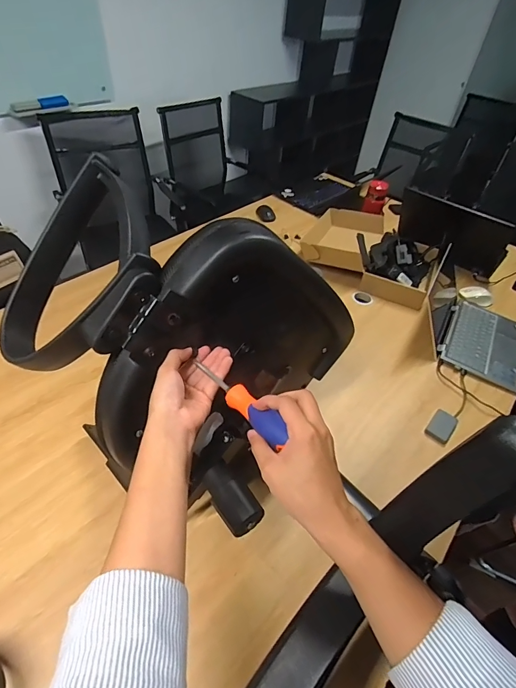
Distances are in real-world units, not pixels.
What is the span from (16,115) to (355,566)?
2207mm

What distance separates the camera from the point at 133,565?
0.986 ft

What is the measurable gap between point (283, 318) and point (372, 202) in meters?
1.045

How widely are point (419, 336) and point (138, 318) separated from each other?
840mm

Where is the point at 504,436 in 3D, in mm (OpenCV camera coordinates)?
(165, 62, 247)

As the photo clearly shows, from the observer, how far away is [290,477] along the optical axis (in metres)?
0.338

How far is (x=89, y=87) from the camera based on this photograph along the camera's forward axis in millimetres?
1948

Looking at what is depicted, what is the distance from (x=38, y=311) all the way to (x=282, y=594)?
613 millimetres

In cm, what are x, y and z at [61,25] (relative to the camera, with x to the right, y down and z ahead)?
(-96.8, -157.5, 181.3)

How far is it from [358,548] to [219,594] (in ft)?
1.397

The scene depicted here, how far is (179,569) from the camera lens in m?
0.318

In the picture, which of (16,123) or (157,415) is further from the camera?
(16,123)

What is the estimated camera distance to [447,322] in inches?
45.64

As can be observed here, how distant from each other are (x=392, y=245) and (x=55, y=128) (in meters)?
1.682

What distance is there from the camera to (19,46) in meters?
1.844

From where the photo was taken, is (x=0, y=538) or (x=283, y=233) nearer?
(x=0, y=538)

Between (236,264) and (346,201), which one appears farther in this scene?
(346,201)

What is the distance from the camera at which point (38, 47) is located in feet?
6.101

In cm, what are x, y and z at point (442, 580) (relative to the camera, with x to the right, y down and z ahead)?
(30.7, 39.3, 61.1)

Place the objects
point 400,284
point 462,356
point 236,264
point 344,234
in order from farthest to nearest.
point 344,234, point 400,284, point 462,356, point 236,264

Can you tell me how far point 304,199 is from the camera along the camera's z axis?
171.1 cm

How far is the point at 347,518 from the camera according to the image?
0.331m

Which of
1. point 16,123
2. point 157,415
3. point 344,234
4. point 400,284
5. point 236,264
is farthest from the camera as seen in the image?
point 16,123
